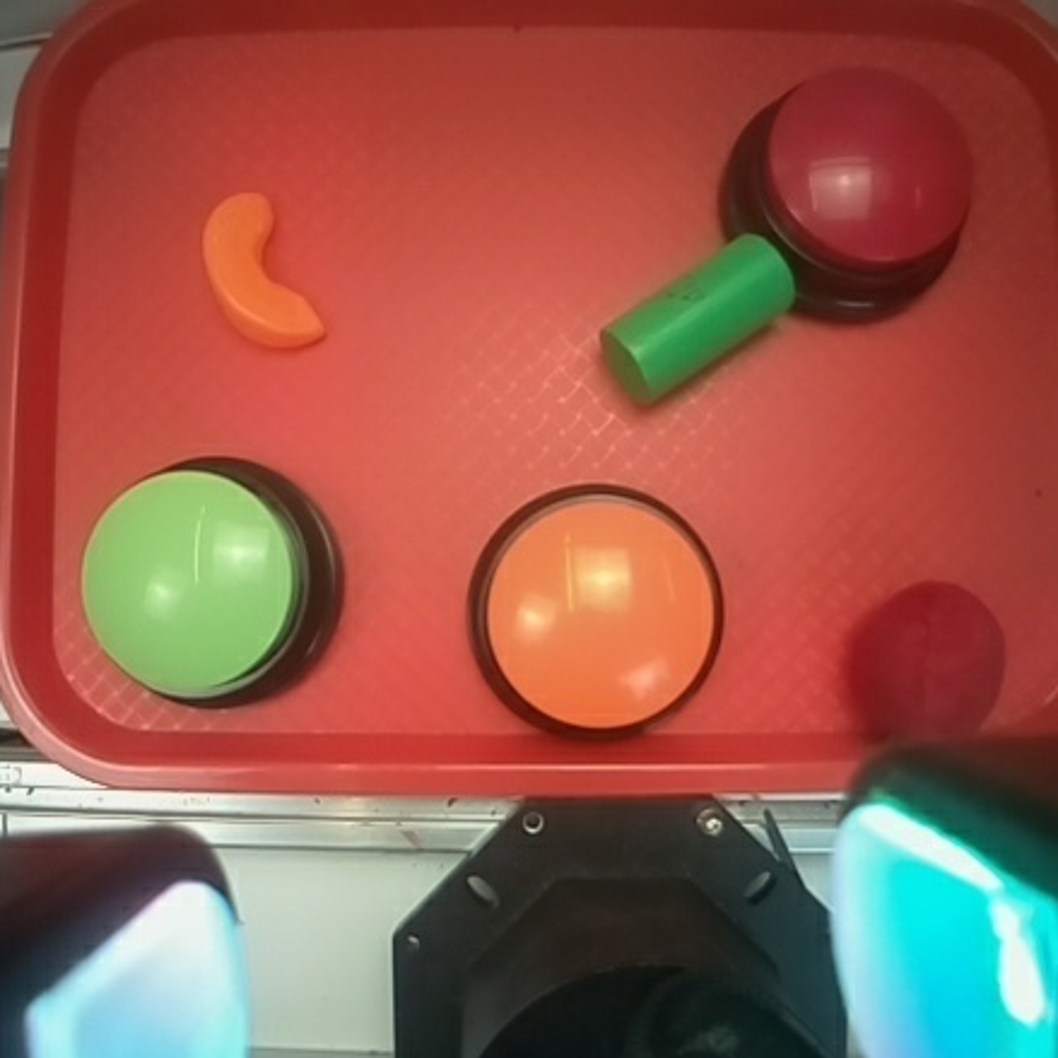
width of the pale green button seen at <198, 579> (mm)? The pale green button seen at <198, 579> has a width of 70mm.
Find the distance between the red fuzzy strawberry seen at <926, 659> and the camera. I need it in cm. The red fuzzy strawberry seen at <926, 659> lies at roughly 25.1cm from the camera.
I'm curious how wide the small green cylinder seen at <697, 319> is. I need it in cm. The width across the small green cylinder seen at <697, 319> works out to 3.0cm.
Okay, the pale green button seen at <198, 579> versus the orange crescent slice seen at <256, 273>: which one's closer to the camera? For the pale green button seen at <198, 579> versus the orange crescent slice seen at <256, 273>, closer to the camera is the pale green button.
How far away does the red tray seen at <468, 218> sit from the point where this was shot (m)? The range from the camera to the red tray seen at <468, 218> is 0.296m.
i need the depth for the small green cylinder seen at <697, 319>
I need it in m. Seen from the camera, the small green cylinder seen at <697, 319> lies at a depth of 0.269m.
